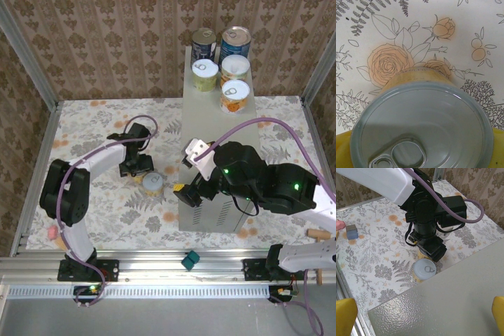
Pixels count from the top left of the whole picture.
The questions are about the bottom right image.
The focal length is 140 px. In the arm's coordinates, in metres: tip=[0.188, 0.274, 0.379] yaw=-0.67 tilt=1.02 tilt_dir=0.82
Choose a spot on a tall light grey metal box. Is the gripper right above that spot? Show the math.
Tall light grey metal box: at (478, 272)
Spot straight below the gripper: (422, 308)
Gap right in the picture ≈ 0.054 m
Gap up in the picture ≈ 0.032 m
Picture right, in the arm's axes = (cos(yaw), sin(yaw)) = (cos(-0.67), sin(-0.67)) = (0.784, -0.621)
Picture up, in the arm's axes = (-sin(yaw), cos(yaw)) = (0.621, 0.784)
Move = gap right × picture right + gap up × picture up = 0.054 × (0.784, -0.621) + 0.032 × (0.621, 0.784) = (0.062, -0.008) m
New position = tip + move = (0.188, 0.274) + (0.062, -0.008) = (0.250, 0.266) m
Distance to move = √(0.062² + (-0.008)²) = 0.063 m
Lined up (within 0.02 m)? 0.063 ≥ 0.02, so no
